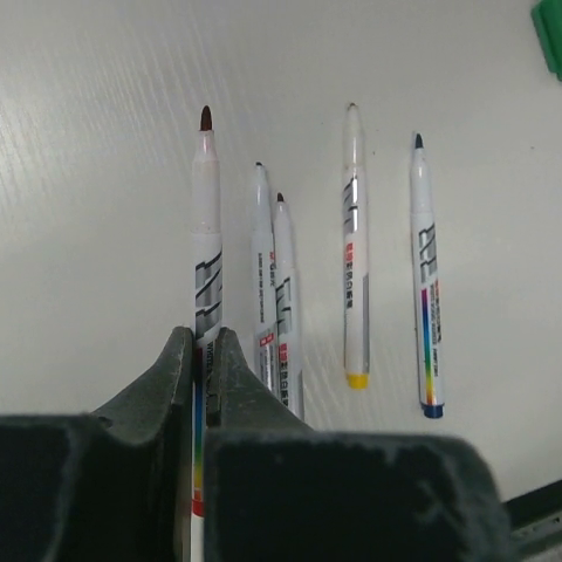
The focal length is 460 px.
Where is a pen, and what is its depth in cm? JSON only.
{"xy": [423, 219], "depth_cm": 21.2}
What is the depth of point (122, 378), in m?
0.200
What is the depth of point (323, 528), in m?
0.030
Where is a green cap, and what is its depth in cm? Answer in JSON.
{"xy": [555, 29], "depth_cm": 21.3}
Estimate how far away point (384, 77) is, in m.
0.208
